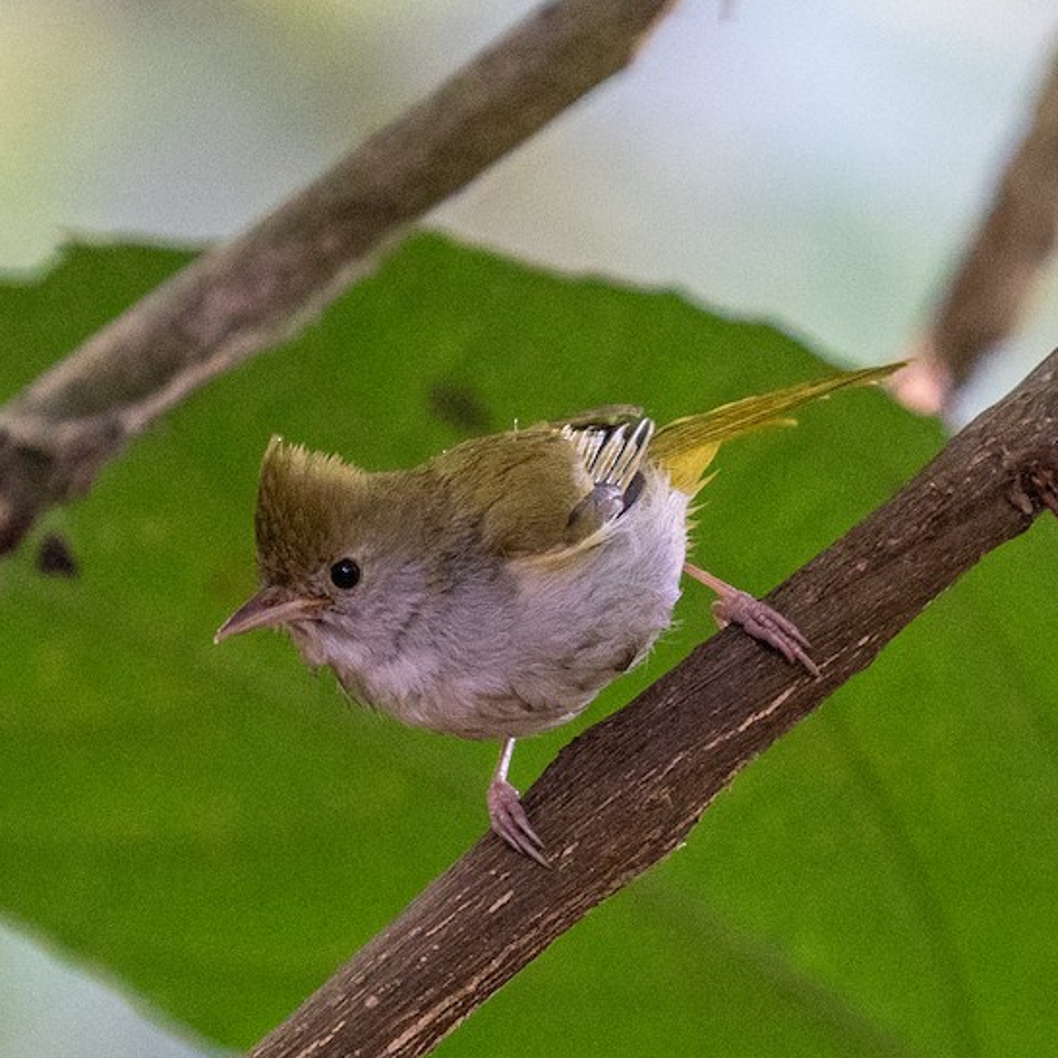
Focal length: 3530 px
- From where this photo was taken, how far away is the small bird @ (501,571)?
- ~52.2 centimeters
